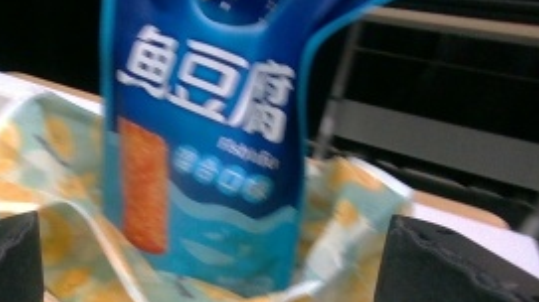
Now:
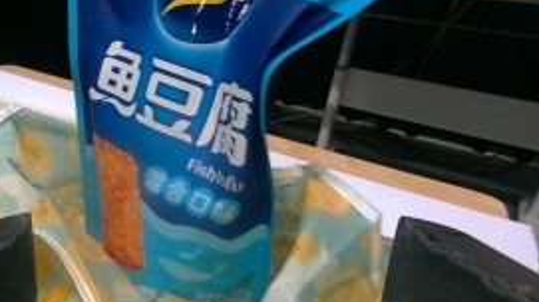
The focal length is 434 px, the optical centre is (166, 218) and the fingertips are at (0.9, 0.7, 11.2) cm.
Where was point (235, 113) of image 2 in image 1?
[272, 90]
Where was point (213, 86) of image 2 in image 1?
[247, 67]
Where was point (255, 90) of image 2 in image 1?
[295, 65]
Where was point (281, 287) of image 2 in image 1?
[325, 246]
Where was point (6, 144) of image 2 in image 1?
[33, 122]
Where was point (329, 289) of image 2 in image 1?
[366, 257]
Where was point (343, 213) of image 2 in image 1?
[375, 188]
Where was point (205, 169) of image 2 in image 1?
[237, 147]
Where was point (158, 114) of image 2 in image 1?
[191, 94]
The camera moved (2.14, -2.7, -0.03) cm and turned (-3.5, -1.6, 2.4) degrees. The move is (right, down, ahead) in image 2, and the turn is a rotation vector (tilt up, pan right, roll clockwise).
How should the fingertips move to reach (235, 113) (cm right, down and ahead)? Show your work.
Same point in image 1: (272, 90)
Lens distortion: small
With the camera's turn undone = (272, 90) rotated by (3.5, 1.6, -2.4) degrees = (281, 55)
Parallax in y = 55 - 113 = -58 px
Pixels from centre = 55 - 218 = -163 px
Depth = (focal length * move down - pixels from centre * move ahead) / parallax = (434 * (-2.7) - (-163) * (-0.03)) / (-58) = (-1171.8 - 4.89) / (-58) = -1176.69 / (-58) = 20.3 cm
Right of the camera = (x - centre x) * depth / focal length = (235 - 166) * 20.3 / 434 = 3.2 cm
Down from the camera = (y - centre y) * depth / focal length = (113 - 218) * 20.3 / 434 = -4.9 cm
From the fingertips = (right, down, depth) - fingertips = (3.2, -4.9, 20.3) - (0.9, 0.7, 11.2) = (2.3, -5.6, 9.1) cm
If I closed now, would that point be between the fingertips? no
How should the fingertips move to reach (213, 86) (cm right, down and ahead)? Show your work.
Same point in image 1: (247, 67)
Lens distortion: small
With the camera's turn undone = (247, 67) rotated by (3.5, 1.6, -2.4) degrees = (255, 32)
Parallax in y = 32 - 86 = -54 px
Pixels from centre = 32 - 218 = -186 px
Depth = (focal length * move down - pixels from centre * move ahead) / parallax = (434 * (-2.7) - (-186) * (-0.03)) / (-54) = (-1171.8 - 5.58) / (-54) = -1177.38 / (-54) = 21.8 cm
Right of the camera = (x - centre x) * depth / focal length = (213 - 166) * 21.8 / 434 = 2.4 cm
Down from the camera = (y - centre y) * depth / focal length = (86 - 218) * 21.8 / 434 = -6.6 cm
From the fingertips = (right, down, depth) - fingertips = (2.4, -6.6, 21.8) - (0.9, 0.7, 11.2) = (1.5, -7.3, 10.6) cm
If I closed now, would that point be between the fingertips? no
